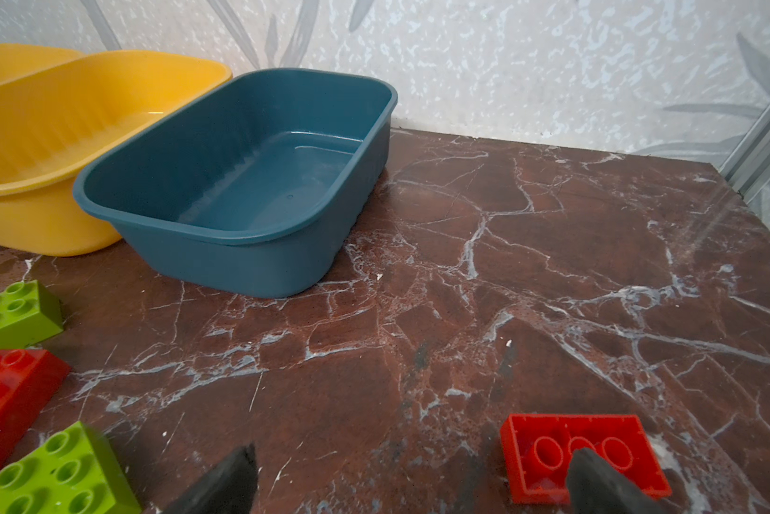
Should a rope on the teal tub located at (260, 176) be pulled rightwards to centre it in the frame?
yes

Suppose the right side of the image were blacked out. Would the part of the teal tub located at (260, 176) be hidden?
no

